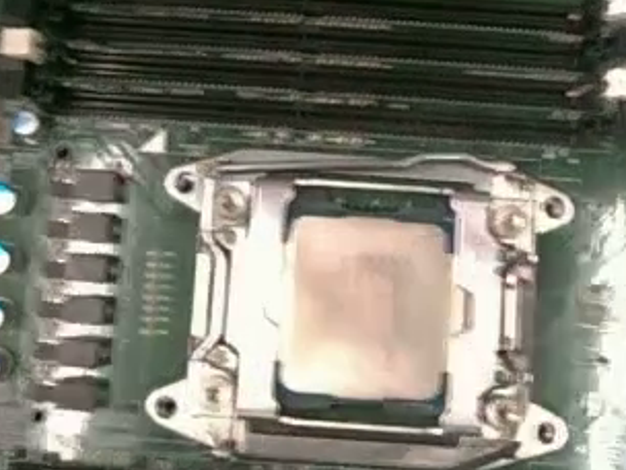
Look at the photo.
Measured from the camera, the point at (235, 353) is 201mm away.
Looking through the camera, the point at (484, 388) is about 199mm away.
The camera sees the point at (124, 9) at a depth of 209mm.
